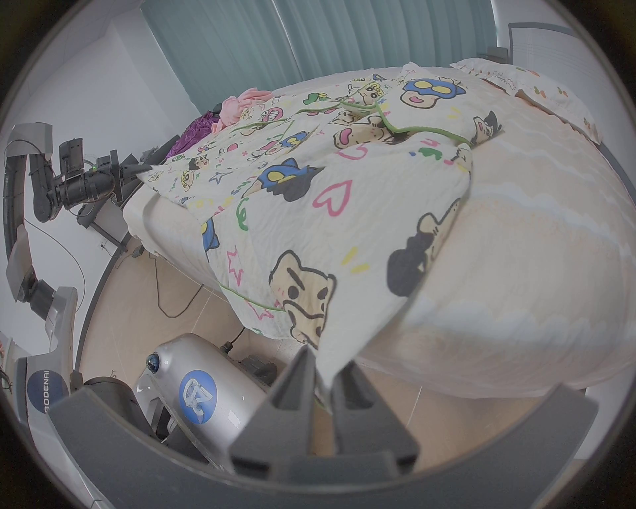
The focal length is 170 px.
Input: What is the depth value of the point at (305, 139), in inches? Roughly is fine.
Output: 6 in
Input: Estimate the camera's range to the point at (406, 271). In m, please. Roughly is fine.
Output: 0.06 m
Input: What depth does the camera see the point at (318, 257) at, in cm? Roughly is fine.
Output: 8 cm
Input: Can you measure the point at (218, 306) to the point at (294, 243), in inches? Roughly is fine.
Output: 27 in
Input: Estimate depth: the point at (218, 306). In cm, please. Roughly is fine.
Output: 62 cm
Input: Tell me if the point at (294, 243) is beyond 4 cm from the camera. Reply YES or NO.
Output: YES
